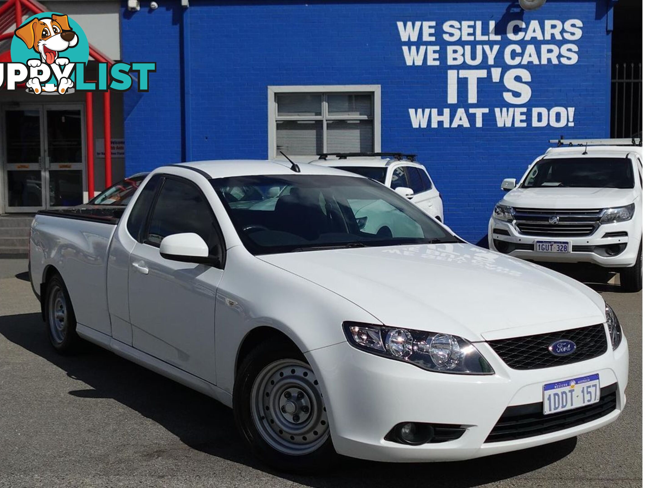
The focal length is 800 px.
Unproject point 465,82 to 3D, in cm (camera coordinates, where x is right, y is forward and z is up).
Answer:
(263, 1498, 303)

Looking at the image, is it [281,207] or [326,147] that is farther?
[326,147]

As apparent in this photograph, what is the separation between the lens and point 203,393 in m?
4.72

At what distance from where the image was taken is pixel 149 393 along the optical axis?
5.52m

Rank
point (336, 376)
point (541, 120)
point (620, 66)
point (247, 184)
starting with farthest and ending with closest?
1. point (620, 66)
2. point (541, 120)
3. point (247, 184)
4. point (336, 376)

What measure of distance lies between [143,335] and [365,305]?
6.66 feet

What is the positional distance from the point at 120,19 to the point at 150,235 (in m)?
11.0

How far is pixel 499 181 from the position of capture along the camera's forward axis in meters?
15.2

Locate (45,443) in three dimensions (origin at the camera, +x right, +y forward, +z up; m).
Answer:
(-1.60, 4.52, -1.14)

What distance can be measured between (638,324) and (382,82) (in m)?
8.31

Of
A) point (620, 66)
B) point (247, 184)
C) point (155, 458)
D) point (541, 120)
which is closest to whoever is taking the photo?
point (155, 458)

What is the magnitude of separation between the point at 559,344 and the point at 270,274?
147 cm

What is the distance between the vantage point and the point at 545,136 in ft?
49.4

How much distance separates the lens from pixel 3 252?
14.9m

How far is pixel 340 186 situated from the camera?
5341mm

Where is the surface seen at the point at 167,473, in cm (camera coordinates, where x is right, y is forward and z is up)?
(-80, 403, -116)

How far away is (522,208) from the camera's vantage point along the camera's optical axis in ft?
34.4

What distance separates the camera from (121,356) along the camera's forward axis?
5.50 metres

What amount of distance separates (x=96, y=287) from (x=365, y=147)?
10.2m

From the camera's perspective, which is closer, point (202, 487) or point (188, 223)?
point (202, 487)

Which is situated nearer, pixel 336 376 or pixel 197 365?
pixel 336 376

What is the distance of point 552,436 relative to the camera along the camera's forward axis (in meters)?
3.68

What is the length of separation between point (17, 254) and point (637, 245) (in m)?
10.7
